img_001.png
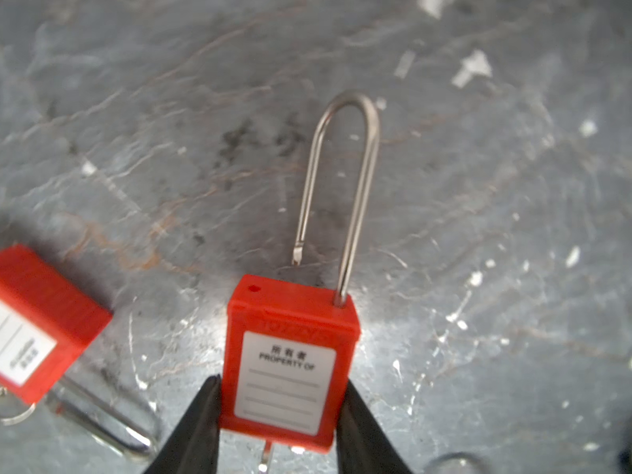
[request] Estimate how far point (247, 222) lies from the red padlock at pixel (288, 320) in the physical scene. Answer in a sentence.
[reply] The real-world distance between the red padlock at pixel (288, 320) and point (247, 222) is approximately 43 mm.
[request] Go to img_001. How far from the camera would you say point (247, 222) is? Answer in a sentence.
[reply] Seen from the camera, point (247, 222) lies at a depth of 101 mm.
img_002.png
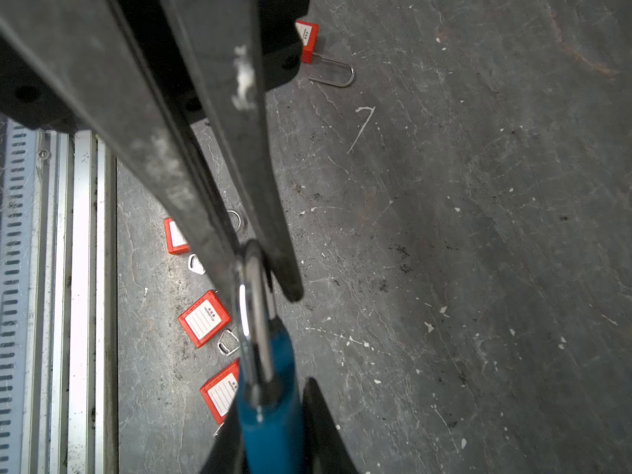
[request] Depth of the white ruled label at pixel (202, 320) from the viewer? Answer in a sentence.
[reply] The white ruled label at pixel (202, 320) sits 269 mm from the camera.
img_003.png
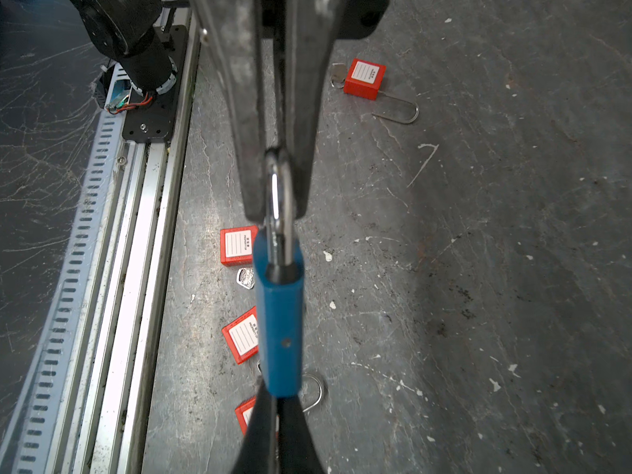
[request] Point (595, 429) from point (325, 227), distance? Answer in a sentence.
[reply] In the real scene, point (595, 429) and point (325, 227) are separated by 302 mm, point to point.
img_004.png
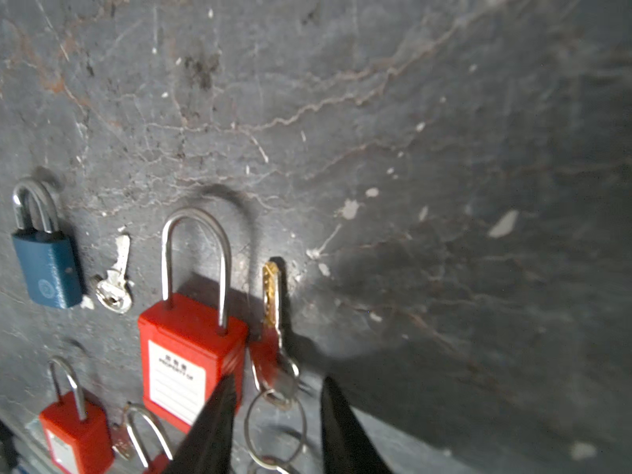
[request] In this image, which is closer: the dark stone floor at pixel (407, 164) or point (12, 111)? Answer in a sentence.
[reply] Looking at the dark stone floor at pixel (407, 164) and point (12, 111), what sits nearer the lens is the dark stone floor at pixel (407, 164).
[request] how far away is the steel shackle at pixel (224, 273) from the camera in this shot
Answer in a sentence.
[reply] The range from the camera to the steel shackle at pixel (224, 273) is 93 mm.
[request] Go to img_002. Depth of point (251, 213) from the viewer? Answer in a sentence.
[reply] The picture puts point (251, 213) at a depth of 62 mm.
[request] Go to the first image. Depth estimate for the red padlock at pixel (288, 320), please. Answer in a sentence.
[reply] The depth of the red padlock at pixel (288, 320) is 74 mm.
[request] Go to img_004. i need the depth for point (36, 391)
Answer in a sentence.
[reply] By my estimate, point (36, 391) is 189 mm from the camera.
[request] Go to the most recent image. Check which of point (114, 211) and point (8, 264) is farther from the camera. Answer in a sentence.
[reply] Seen from the camera, of point (114, 211) and point (8, 264) the further one is point (8, 264).
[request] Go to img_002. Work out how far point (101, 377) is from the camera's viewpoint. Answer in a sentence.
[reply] The camera sees point (101, 377) at a depth of 265 mm.
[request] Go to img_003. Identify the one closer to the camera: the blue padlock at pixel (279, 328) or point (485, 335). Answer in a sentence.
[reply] Between the blue padlock at pixel (279, 328) and point (485, 335), the one more in the foreground is the blue padlock at pixel (279, 328).
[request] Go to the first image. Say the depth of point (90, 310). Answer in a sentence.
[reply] The z-distance from the camera to point (90, 310) is 96 mm.
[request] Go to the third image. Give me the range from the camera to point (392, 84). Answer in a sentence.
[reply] The distance from the camera to point (392, 84) comes out to 390 mm.
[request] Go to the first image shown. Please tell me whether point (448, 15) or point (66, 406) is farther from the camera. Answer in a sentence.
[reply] Of point (448, 15) and point (66, 406), the one farther from the camera is point (66, 406).
